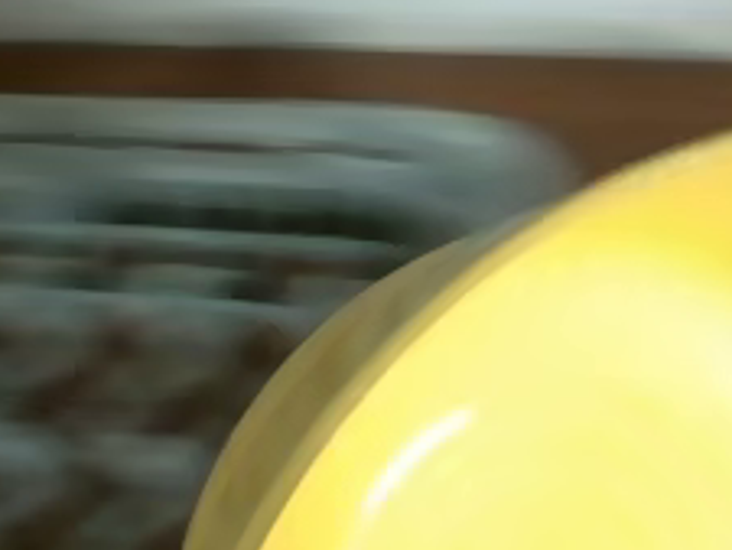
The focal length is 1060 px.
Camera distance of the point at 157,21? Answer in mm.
The distance from the camera to the point at 157,21 comes out to 451 mm.
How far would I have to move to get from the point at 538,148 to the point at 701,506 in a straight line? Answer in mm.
The distance of the point at 538,148 from the point at 701,506 is about 304 mm.
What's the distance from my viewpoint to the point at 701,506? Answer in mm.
The distance between the lens and the point at 701,506 is 159 mm.
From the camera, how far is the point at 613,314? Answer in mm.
The point at 613,314 sits 151 mm from the camera.
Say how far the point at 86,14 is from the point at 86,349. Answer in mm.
Going straight from the point at 86,14 to the point at 86,349 covers 146 mm.
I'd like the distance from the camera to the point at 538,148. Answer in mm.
The camera sees the point at 538,148 at a depth of 451 mm.
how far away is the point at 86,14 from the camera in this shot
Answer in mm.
In this image, the depth of the point at 86,14 is roughly 448 mm.
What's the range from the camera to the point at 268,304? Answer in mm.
From where the picture was taken, the point at 268,304 is about 414 mm away.
